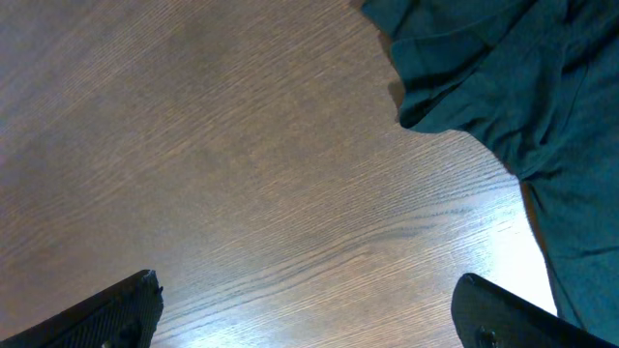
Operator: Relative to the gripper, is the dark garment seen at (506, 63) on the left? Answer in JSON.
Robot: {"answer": false}
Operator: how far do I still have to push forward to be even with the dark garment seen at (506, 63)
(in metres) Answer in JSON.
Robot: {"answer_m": 0.182}
